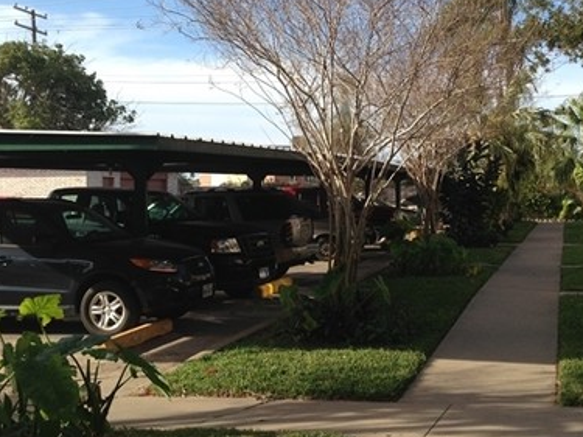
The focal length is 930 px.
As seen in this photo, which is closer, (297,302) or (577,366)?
(577,366)

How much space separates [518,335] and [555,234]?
76.9 ft

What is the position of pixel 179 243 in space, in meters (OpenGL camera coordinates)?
(-1.61, -0.35, -13.61)

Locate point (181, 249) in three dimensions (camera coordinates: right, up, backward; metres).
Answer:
(-1.40, -0.39, -12.00)

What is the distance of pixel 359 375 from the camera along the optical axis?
339 inches

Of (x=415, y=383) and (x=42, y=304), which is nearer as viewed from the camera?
(x=42, y=304)

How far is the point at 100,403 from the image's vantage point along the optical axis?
5.31 meters

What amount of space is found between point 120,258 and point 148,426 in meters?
4.62

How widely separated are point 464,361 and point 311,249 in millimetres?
10162

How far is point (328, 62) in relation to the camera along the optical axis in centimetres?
1098

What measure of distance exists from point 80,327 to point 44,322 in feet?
21.8

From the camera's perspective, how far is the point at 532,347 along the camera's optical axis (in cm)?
1010

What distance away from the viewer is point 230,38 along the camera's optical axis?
1119 centimetres

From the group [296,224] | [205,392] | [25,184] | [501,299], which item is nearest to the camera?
[205,392]

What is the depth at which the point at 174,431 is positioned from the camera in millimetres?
6882

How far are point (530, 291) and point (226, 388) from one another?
8186 millimetres

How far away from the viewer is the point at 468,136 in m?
21.6

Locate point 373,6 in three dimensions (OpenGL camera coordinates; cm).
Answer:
(98, 251, -1099)

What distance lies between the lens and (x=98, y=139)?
12.2 meters

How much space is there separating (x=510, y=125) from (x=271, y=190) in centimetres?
1092

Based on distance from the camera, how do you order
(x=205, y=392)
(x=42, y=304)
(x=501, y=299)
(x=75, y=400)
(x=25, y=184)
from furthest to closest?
(x=25, y=184), (x=501, y=299), (x=205, y=392), (x=42, y=304), (x=75, y=400)

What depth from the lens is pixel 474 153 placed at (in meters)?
25.6
